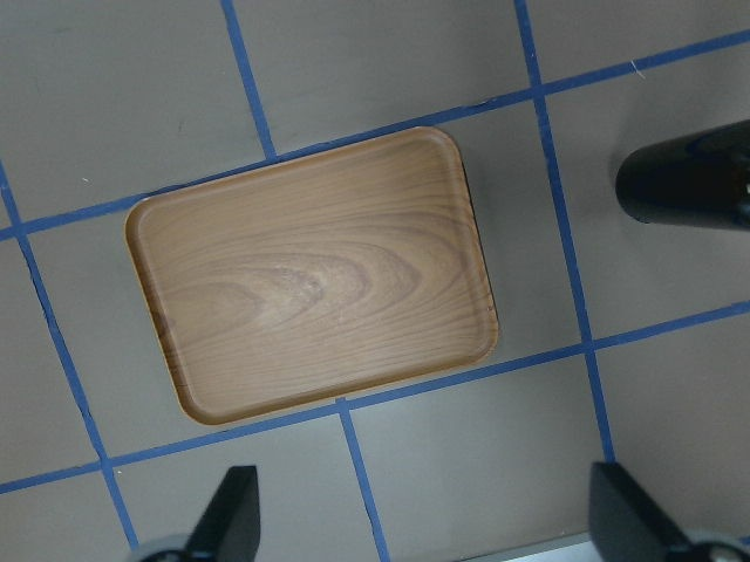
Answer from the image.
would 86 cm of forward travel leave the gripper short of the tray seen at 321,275 nope
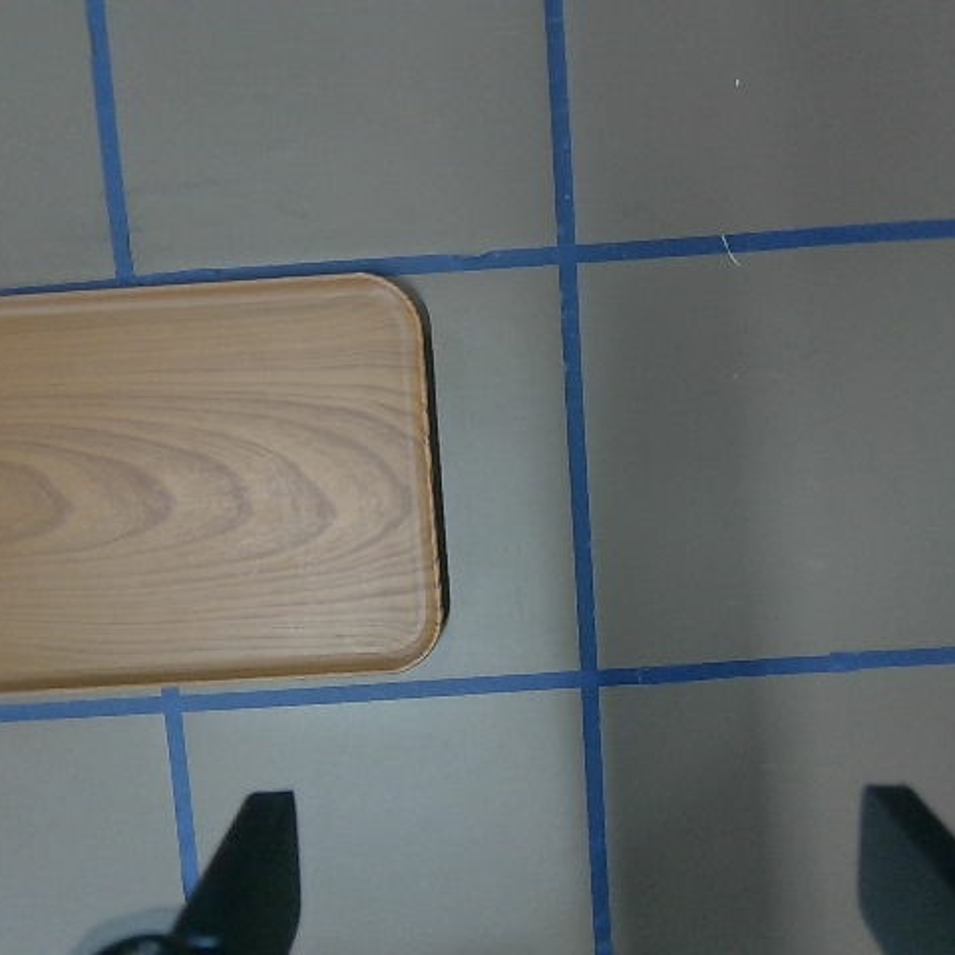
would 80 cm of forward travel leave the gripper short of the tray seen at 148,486 nope
